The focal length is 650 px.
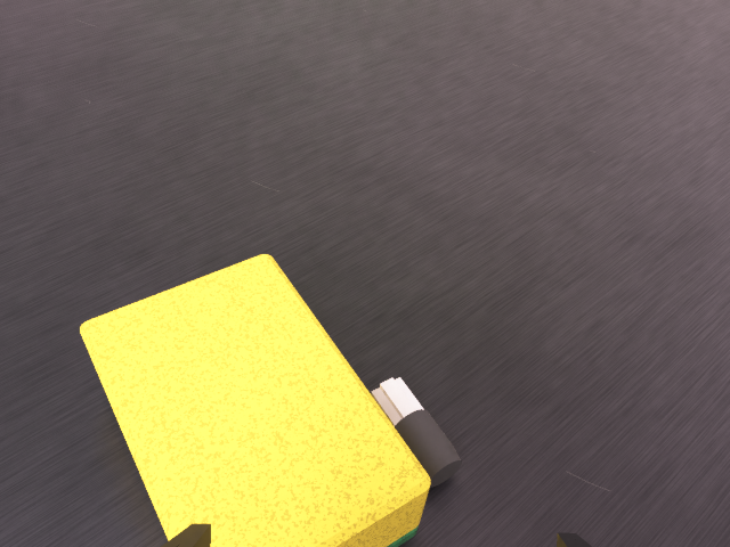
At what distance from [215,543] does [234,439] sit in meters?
0.027

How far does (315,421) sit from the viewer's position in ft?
0.594

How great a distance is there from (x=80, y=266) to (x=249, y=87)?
14.4cm

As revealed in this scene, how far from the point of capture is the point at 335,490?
0.550 ft

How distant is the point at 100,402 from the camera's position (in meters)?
0.221

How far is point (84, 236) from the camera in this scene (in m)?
0.273

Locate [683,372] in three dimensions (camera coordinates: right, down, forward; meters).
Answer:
(0.120, 0.037, 0.241)

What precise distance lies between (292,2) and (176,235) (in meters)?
0.220

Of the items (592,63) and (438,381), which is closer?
(438,381)

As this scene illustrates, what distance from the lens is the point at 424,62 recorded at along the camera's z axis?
0.384 metres

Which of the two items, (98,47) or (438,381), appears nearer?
(438,381)

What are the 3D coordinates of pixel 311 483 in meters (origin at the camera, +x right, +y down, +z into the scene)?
(-0.014, 0.054, 0.169)

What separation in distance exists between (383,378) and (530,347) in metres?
0.059

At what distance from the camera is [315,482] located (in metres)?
0.169

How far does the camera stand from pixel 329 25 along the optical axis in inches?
16.01

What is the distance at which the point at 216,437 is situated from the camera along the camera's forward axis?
0.579 ft
